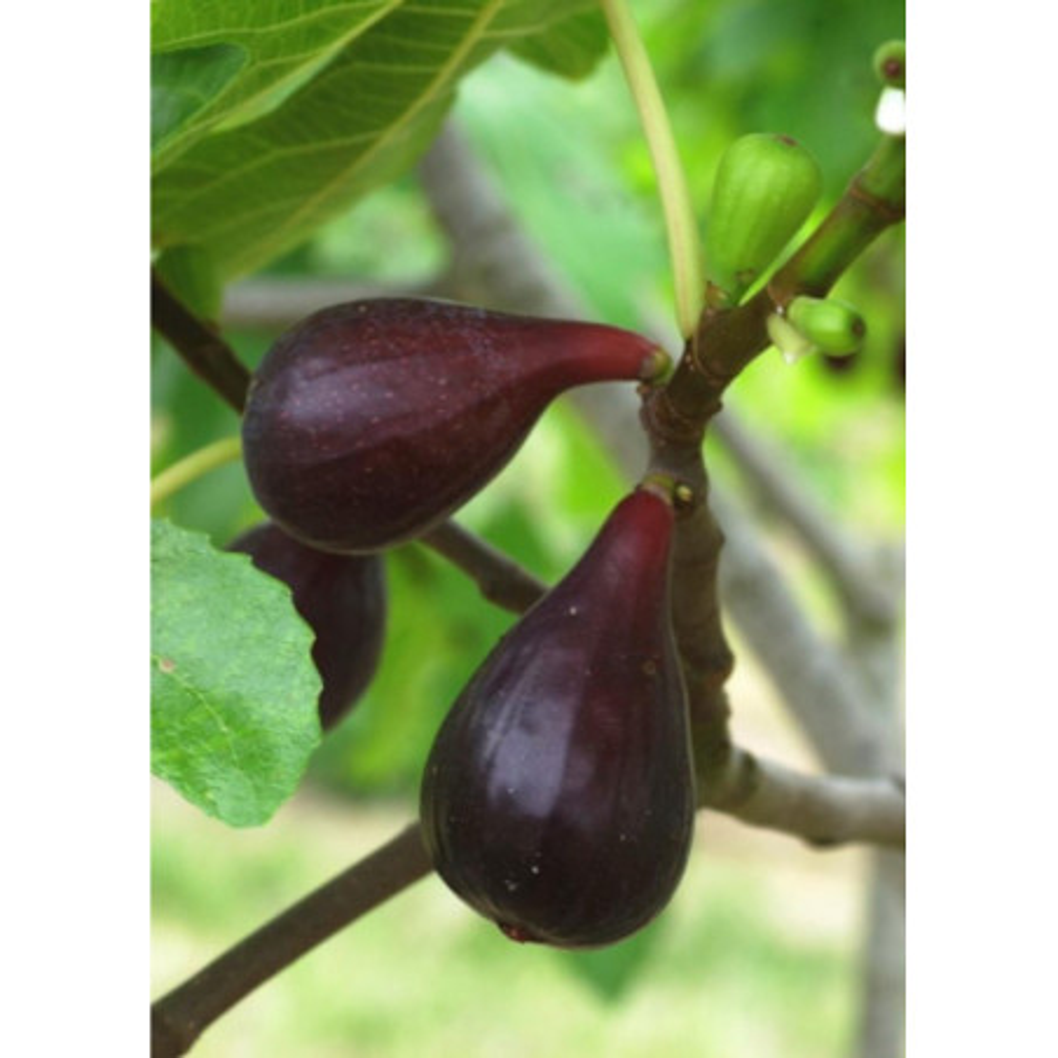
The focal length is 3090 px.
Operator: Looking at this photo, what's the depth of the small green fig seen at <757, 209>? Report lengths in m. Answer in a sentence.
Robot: The depth is 0.474 meters.
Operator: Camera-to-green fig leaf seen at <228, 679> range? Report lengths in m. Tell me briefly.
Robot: Approximately 0.492 meters.
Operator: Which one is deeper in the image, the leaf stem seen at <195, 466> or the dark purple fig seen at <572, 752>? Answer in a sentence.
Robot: The leaf stem is further.
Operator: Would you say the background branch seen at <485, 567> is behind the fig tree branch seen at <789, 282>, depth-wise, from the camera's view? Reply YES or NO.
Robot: YES
